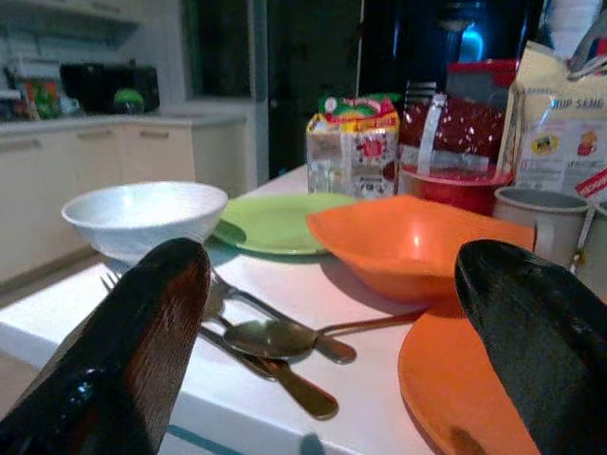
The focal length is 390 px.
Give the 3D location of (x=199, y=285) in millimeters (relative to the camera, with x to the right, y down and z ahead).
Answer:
(-24, 15, 90)

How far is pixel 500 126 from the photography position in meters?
0.502

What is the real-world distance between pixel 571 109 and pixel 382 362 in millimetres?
345

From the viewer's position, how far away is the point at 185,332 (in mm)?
83

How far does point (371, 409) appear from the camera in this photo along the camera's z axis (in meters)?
0.223

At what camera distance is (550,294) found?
2.74 inches

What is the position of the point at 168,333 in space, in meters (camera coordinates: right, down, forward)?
(-0.025, 0.021, 0.072)

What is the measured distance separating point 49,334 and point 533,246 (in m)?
0.403

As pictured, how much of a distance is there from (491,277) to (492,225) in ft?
1.059

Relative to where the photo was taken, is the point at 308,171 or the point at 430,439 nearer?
the point at 430,439

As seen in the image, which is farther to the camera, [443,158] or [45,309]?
[443,158]

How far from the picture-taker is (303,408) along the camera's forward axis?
22.0cm

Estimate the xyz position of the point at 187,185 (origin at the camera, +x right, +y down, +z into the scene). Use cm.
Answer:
(-13.6, -4.4, 45.2)

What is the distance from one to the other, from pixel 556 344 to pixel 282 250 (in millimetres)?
340

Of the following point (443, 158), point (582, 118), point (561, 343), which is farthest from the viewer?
point (443, 158)

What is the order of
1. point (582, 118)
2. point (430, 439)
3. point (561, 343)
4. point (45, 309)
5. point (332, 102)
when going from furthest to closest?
point (332, 102) > point (582, 118) > point (45, 309) > point (430, 439) > point (561, 343)

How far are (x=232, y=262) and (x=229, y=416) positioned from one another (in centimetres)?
19.2

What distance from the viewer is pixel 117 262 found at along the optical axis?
380mm

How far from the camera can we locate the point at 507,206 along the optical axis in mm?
378

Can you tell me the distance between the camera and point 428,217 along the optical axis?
0.417 metres

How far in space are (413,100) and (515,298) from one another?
633 millimetres

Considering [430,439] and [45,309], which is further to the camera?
[45,309]

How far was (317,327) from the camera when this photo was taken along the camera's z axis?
294 millimetres
